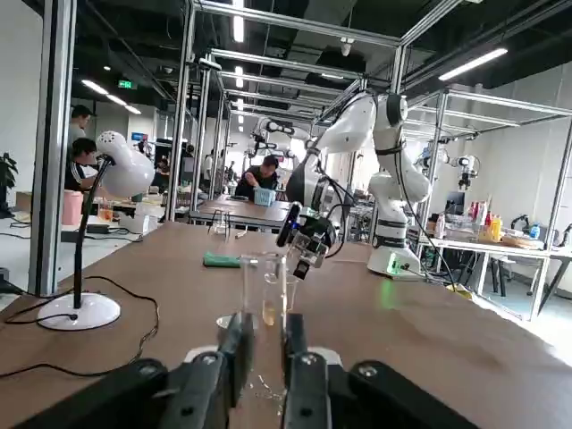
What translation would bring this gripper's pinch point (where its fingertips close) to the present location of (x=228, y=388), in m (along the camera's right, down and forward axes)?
(-0.012, 0.006, -0.041)

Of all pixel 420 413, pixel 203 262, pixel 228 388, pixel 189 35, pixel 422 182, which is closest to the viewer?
pixel 420 413

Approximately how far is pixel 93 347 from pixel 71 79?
52.3cm

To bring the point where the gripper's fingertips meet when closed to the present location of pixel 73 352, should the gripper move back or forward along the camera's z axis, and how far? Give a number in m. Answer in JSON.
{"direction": "forward", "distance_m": 0.383}

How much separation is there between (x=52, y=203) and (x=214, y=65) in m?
1.33

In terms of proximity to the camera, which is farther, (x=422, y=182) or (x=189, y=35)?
(x=189, y=35)

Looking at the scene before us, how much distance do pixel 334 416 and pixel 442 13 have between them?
1944 mm

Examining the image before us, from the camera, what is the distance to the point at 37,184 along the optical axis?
2.266 feet

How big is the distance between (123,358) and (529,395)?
67.6 centimetres

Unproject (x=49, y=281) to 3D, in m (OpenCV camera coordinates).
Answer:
(-0.506, 0.133, 0.732)

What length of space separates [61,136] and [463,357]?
0.93m

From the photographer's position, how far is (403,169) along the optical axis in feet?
4.04

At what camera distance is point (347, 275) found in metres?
1.24

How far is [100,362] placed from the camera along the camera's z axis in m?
0.52

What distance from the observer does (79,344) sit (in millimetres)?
564

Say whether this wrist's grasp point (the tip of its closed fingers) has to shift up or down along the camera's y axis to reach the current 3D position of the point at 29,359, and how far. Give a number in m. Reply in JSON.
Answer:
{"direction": "down", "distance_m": 0.157}

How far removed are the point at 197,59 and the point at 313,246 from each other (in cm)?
149.3

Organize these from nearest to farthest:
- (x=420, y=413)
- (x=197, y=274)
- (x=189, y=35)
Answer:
(x=420, y=413) → (x=197, y=274) → (x=189, y=35)

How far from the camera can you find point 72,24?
2.182 feet

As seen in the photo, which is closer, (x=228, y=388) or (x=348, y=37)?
(x=228, y=388)

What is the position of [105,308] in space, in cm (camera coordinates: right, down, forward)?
(-35.9, 17.7, 68.1)

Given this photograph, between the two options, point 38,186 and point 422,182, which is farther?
point 422,182

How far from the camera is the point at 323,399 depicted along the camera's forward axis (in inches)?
3.26

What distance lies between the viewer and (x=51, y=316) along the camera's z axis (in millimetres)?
599

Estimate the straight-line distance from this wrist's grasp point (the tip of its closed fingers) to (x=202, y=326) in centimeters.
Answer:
58.5

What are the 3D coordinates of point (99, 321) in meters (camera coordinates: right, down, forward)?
(-0.350, 0.190, 0.642)

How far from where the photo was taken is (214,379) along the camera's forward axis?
0.10m
